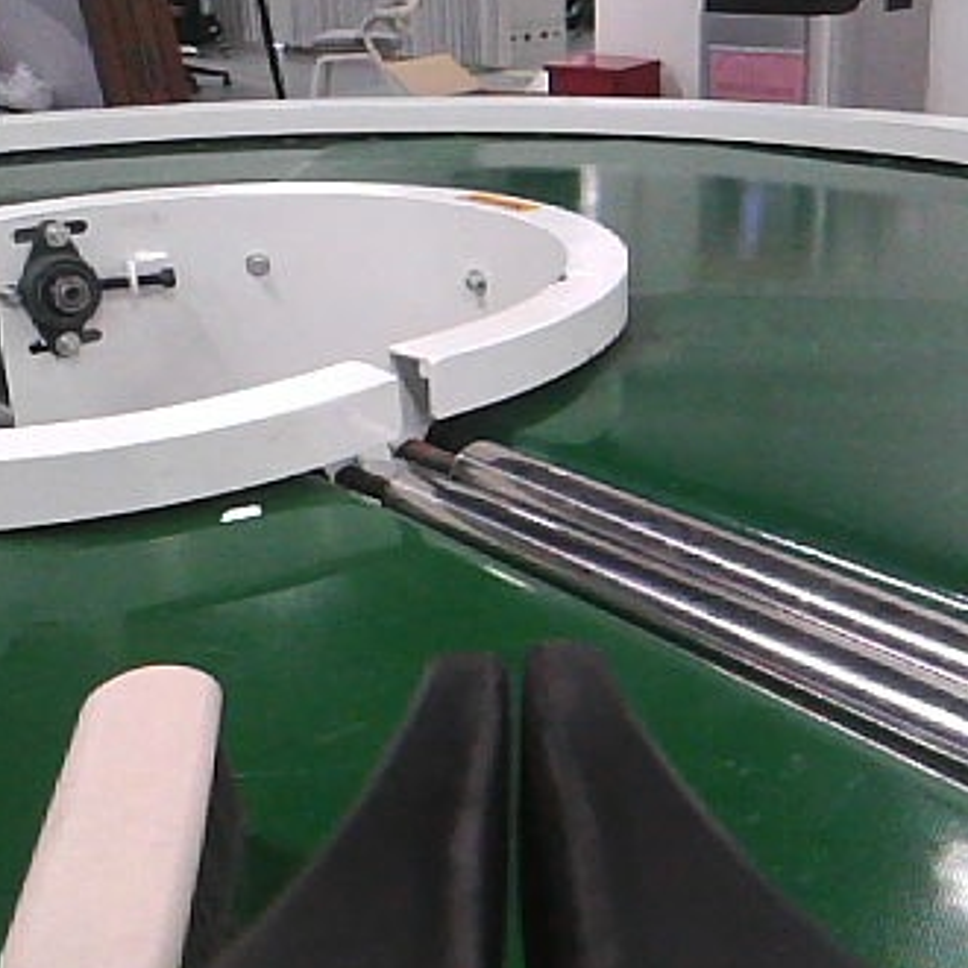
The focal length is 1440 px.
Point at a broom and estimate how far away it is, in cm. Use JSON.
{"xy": [107, 896], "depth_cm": 30.9}
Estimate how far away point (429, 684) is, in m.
0.116
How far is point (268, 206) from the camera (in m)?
1.158
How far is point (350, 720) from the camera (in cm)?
47.9
